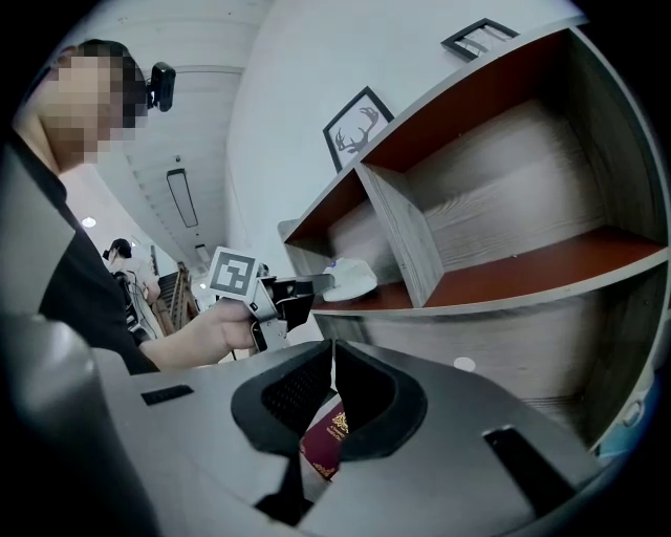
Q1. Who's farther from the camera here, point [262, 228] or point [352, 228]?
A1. It would be point [262, 228].

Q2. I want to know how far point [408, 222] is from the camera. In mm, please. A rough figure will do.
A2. It's roughly 215 mm from the lens.

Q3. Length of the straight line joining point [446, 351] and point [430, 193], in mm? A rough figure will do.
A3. Around 343 mm.

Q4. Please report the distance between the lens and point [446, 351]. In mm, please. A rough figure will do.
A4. 297 mm from the camera.

